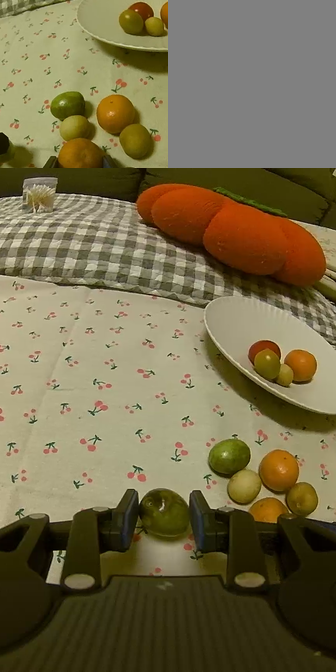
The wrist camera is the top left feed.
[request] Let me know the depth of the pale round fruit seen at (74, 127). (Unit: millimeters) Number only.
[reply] 170
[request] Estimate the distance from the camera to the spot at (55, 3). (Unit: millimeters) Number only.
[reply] 384
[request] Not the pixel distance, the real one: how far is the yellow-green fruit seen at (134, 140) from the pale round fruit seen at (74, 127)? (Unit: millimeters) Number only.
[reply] 53
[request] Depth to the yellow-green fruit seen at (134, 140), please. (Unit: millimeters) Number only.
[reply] 147
